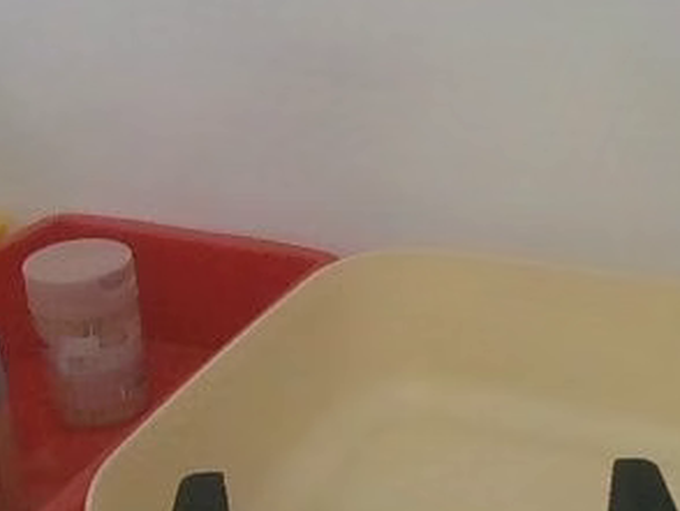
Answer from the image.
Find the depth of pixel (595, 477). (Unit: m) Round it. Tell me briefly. The camera sees pixel (595, 477) at a depth of 0.40m.
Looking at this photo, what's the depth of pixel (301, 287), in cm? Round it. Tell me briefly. Looking through the camera, pixel (301, 287) is about 41cm away.
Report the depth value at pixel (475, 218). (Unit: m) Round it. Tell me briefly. Relative to the camera, pixel (475, 218) sits at a depth of 0.45m.
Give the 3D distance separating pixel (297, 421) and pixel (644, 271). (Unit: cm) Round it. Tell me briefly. A string stretched from pixel (297, 421) to pixel (644, 271) would measure 18cm.
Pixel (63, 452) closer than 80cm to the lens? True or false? true
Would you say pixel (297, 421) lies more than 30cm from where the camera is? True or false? true
